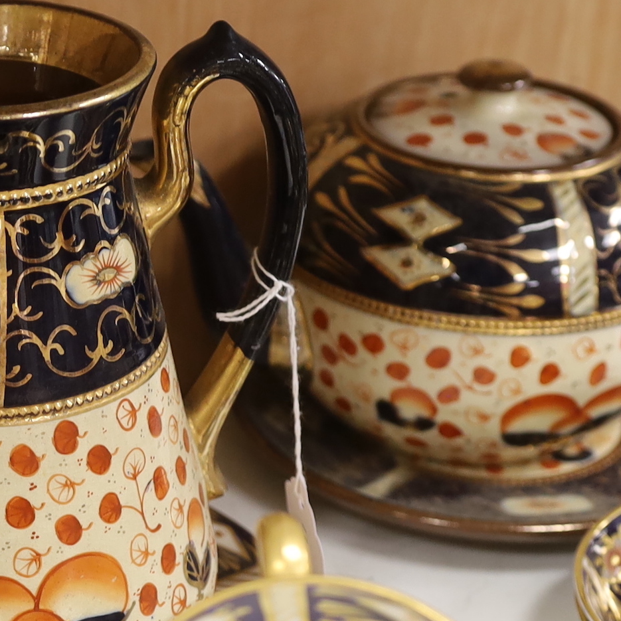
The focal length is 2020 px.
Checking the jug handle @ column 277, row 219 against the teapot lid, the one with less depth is the jug handle.
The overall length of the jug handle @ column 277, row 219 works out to 12.5cm.
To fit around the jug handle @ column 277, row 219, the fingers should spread 4.4cm.
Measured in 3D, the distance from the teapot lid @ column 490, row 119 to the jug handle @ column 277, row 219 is 12.8cm.
